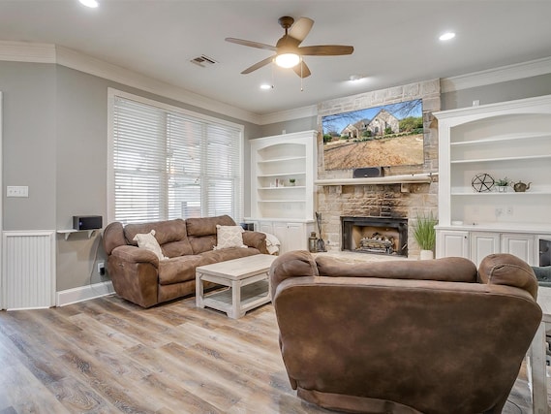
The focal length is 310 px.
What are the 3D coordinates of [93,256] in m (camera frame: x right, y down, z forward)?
(-2.34, 0.64, 4.01)

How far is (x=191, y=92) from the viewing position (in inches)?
205

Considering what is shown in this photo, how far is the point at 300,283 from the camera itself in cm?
155

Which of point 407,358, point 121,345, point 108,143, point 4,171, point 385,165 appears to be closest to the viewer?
point 407,358

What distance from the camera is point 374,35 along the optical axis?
11.1 ft

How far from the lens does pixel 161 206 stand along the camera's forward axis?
4.90m

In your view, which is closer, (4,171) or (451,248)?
(4,171)

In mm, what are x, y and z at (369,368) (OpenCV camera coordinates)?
(487, 837, 1599)

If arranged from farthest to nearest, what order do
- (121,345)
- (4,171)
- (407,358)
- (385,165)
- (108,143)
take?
(385,165)
(108,143)
(4,171)
(121,345)
(407,358)

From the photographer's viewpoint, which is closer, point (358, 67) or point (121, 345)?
point (121, 345)

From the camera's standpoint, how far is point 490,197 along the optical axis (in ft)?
14.5

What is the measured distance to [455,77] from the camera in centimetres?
454

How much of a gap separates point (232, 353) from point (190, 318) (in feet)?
3.07

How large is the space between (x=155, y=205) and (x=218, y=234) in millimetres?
1077

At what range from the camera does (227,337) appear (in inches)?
111

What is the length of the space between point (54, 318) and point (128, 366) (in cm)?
155

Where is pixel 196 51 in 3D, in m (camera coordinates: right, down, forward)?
(-0.96, -1.88, 3.76)

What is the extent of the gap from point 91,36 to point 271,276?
3.42 metres

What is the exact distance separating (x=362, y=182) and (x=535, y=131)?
2.36 m

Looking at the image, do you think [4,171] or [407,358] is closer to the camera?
[407,358]

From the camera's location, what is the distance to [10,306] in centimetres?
353

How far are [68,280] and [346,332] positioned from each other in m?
3.62

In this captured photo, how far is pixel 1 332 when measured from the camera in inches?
115
